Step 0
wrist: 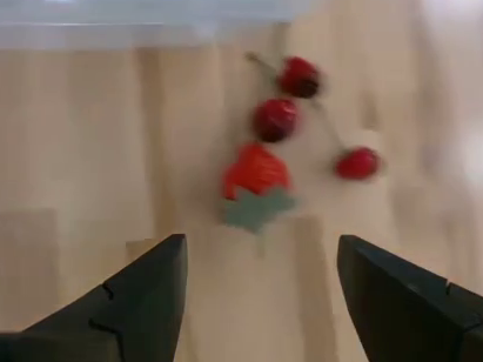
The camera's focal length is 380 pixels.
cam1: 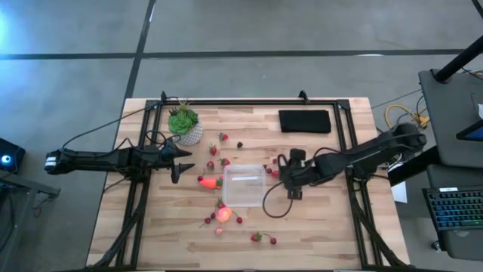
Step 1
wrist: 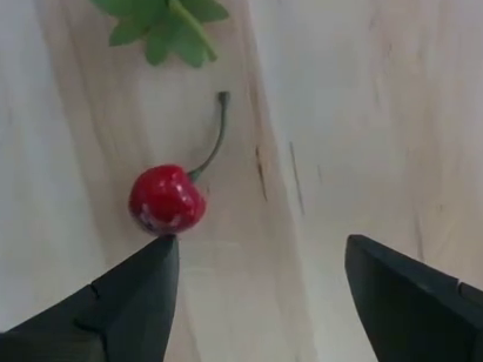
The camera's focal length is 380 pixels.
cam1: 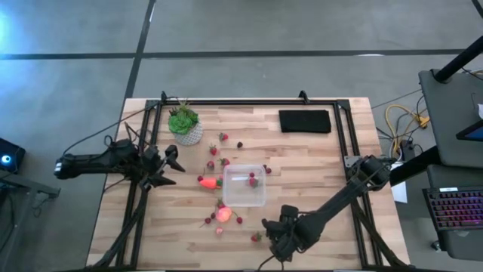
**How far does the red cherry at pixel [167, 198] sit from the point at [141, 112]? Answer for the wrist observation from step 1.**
4 centimetres

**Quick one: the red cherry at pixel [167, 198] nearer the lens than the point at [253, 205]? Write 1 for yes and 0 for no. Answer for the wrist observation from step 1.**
1

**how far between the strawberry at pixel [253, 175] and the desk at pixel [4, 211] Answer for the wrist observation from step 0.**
12 centimetres

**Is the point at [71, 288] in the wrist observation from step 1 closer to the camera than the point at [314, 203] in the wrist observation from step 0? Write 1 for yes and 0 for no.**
1

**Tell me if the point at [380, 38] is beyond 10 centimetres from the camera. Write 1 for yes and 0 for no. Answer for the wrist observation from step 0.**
1

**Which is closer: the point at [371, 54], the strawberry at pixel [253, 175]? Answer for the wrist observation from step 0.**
The strawberry at pixel [253, 175]

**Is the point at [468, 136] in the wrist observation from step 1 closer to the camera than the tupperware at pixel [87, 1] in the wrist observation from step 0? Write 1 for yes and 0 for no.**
1

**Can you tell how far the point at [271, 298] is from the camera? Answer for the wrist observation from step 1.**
16 centimetres

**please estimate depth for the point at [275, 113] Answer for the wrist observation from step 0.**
19 centimetres

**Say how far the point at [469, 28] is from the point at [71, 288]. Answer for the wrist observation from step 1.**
19 centimetres

